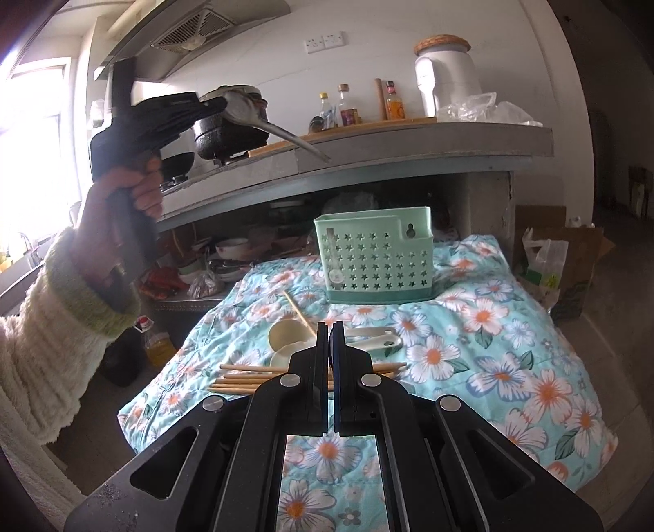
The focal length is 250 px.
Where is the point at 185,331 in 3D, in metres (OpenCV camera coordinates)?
(-0.668, 0.280, 0.957)

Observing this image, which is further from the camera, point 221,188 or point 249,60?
point 249,60

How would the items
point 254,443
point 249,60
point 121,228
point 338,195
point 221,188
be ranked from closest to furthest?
point 254,443 → point 121,228 → point 221,188 → point 338,195 → point 249,60

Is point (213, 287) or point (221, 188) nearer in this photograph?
point (221, 188)

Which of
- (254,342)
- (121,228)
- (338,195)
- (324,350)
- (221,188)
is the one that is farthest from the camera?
(338,195)

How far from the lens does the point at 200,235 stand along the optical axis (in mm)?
1270

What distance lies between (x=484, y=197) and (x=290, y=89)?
3.023 ft

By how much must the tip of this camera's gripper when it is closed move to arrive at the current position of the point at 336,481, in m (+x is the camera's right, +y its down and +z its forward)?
(0.000, 0.146, 0.029)

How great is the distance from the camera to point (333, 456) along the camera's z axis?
184mm

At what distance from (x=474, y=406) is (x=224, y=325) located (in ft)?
1.347

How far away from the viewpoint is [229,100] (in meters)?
0.236

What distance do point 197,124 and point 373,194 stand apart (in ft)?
2.038

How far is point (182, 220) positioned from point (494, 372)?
828 mm

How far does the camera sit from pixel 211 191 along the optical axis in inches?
22.12

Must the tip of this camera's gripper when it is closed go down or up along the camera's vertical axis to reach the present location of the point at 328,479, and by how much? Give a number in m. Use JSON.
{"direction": "down", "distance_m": 0.146}

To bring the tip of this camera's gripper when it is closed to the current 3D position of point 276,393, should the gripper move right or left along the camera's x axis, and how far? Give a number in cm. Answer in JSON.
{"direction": "left", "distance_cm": 1.9}

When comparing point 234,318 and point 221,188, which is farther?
point 221,188

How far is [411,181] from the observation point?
743 mm

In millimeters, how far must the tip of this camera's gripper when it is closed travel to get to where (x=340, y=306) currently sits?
283

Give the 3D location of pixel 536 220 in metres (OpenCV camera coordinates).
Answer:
(0.932, -0.223, 0.870)

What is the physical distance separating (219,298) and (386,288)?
671 millimetres

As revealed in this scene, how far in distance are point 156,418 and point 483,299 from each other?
0.488 meters

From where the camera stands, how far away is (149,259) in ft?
0.598

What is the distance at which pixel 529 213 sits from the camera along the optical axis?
0.873 m

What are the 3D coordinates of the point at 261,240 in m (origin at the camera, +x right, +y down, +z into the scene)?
(-0.299, -0.117, 0.992)

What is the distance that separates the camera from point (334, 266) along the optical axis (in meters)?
0.401

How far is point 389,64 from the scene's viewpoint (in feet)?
2.512
